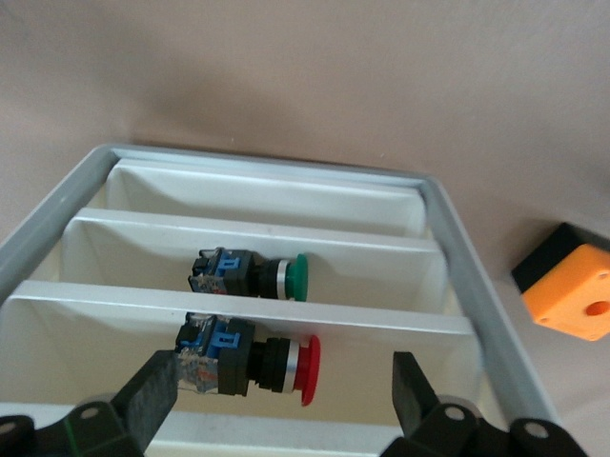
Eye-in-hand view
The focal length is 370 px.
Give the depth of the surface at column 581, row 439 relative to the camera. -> about 61.6 cm
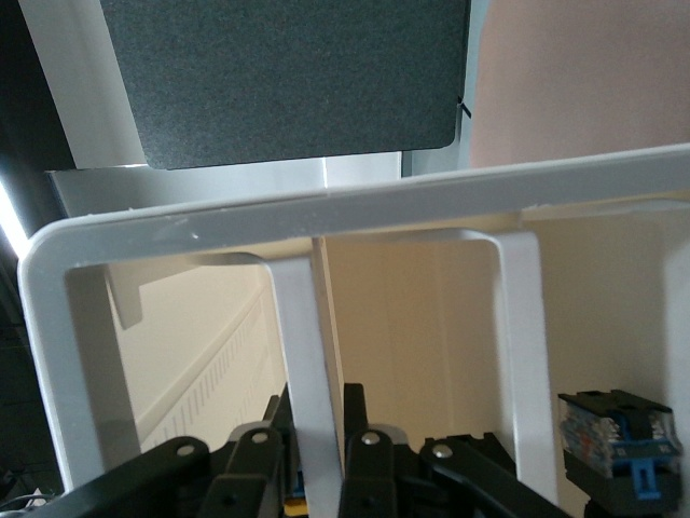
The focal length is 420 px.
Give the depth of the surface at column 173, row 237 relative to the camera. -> about 11.1 cm
